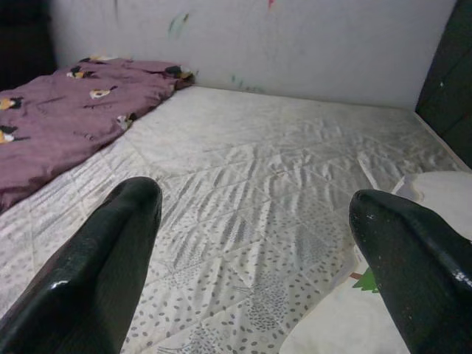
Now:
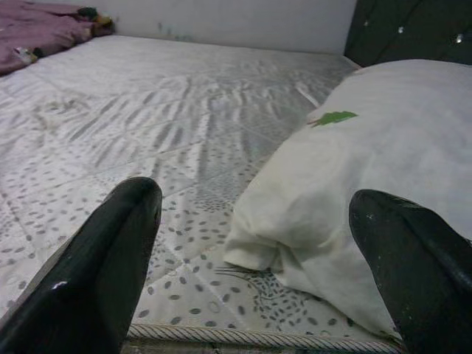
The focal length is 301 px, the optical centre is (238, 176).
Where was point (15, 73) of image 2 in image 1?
[116, 142]
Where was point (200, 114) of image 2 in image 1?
[261, 202]
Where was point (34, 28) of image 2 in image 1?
[131, 88]
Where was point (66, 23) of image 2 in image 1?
[155, 81]
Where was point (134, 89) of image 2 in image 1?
[207, 164]
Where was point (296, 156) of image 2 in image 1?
[334, 325]
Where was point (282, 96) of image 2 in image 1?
[341, 175]
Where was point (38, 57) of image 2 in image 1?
[133, 121]
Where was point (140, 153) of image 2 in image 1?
[209, 252]
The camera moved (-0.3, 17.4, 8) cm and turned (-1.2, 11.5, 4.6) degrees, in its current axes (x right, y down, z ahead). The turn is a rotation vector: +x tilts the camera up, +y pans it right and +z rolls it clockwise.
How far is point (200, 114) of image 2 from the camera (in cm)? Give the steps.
In image 1: (261, 202)
Lens distortion: small
Without the rotation = (261, 202) rotated by (1.2, -11.5, -4.6) degrees = (202, 196)
Disparity in y = 196 − 114 = 82 px
Pixels from centre = 196 − 176 = 20 px
Depth = (focal length × move down − pixels from centre × move ahead) ÷ disparity = (301 × 17.4 − 20 × 8) ÷ 82 = (5237.4 − 160) ÷ 82 = 5077.4 ÷ 82 = 61.9 cm
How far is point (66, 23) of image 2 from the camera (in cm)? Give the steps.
In image 1: (155, 81)
Lens distortion: small
Without the rotation = (155, 81) rotated by (1.2, -11.5, -4.6) degrees = (76, 76)
Disparity in y = 76 − 23 = 53 px
Pixels from centre = 76 − 176 = -100 px
Depth = (focal length × move down − pixels from centre × move ahead) ÷ disparity = (301 × 17.4 − (-100) × 8) ÷ 53 = (5237.4 − (-800)) ÷ 53 = 6037.4 ÷ 53 = 113.9 cm
